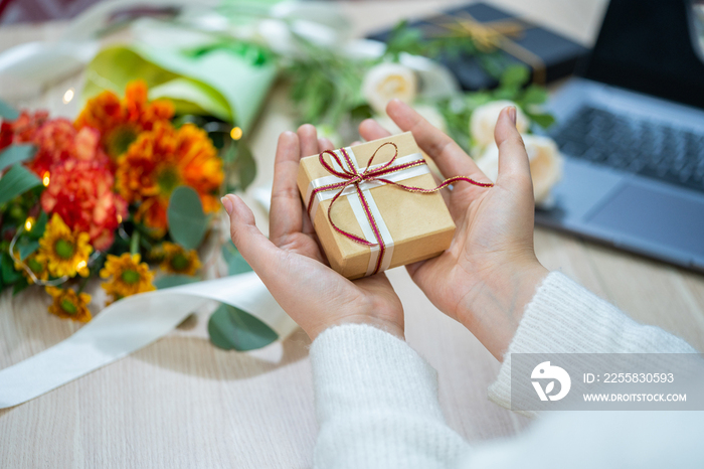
Query: How broad is the kraft paper gift box at (384,204)? No need to be exact.
Result: 88 mm
Query: longest dimension the red ribbon bow at (370,176)
No need to be exact.
Result: 106 mm
Query: please estimate depth for the kraft paper gift box at (384,204)
No need to be exact.
Result: 387 mm
Query: Can you measure the red ribbon bow at (370,176) to the kraft paper gift box at (384,204)? No need to be exact.
Result: 19 mm
Query: Range to the red carnation at (85,199)? No need to be exact.
Result: 395 mm
Query: I'd like the real length of the red carnation at (85,199), please. No need to be exact.
Result: 55 mm
